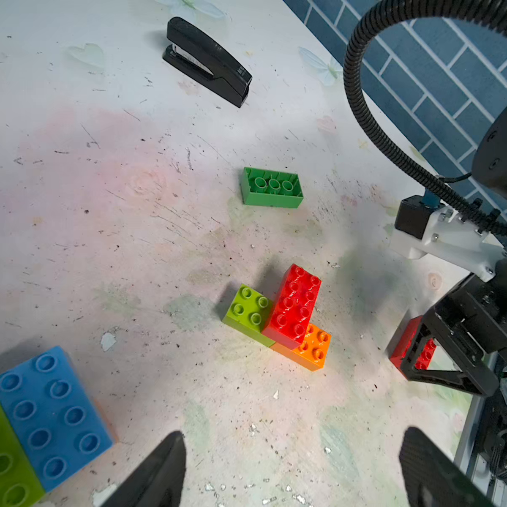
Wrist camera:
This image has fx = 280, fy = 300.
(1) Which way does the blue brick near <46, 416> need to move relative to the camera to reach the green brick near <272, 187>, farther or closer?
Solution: farther
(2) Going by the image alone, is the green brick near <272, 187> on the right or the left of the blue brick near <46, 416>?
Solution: right
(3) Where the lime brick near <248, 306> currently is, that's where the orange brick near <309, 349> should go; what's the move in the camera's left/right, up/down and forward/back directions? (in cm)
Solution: 5.3cm left / 3.6cm up / 0.9cm back
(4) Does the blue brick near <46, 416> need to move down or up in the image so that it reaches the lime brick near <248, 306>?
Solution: up
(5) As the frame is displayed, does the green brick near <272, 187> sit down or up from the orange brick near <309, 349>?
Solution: up
